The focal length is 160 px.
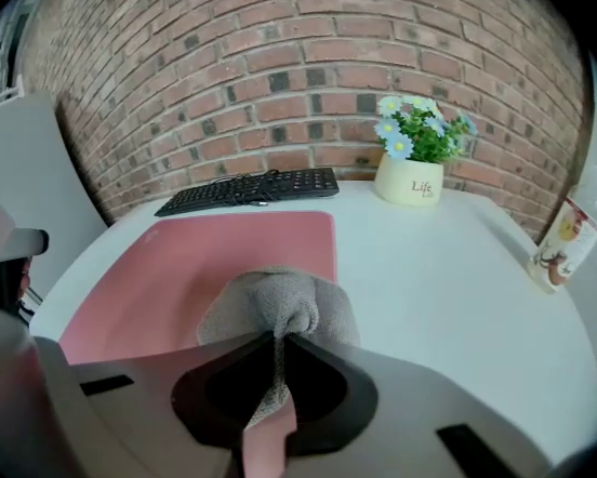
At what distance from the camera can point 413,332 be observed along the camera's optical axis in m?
0.11

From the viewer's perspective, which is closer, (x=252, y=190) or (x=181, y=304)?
(x=181, y=304)

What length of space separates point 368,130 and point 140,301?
51.2cm

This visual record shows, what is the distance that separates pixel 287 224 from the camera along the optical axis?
24.0 cm

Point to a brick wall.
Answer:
(292,67)

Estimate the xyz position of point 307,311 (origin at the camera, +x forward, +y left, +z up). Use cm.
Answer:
(10.6, -0.7, -5.0)

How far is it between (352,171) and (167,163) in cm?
54.4

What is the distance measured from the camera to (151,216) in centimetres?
35.1

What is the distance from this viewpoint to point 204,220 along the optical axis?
28.0 cm

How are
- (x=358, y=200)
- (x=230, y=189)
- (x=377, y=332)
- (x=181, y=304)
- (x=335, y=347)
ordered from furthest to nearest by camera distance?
(x=230, y=189) > (x=358, y=200) > (x=181, y=304) > (x=377, y=332) > (x=335, y=347)

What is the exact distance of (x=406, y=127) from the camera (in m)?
0.18

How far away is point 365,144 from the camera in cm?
34.3

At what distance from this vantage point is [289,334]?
0.10 metres

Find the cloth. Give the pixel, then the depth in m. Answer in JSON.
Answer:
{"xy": [279, 299], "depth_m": 0.109}

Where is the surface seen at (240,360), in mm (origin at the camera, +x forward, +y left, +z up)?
(63, 27, -58)

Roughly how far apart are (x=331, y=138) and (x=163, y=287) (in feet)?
1.38

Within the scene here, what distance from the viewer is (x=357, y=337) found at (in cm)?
11.2

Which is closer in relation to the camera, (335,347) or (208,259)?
(335,347)

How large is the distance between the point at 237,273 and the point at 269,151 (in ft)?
1.07
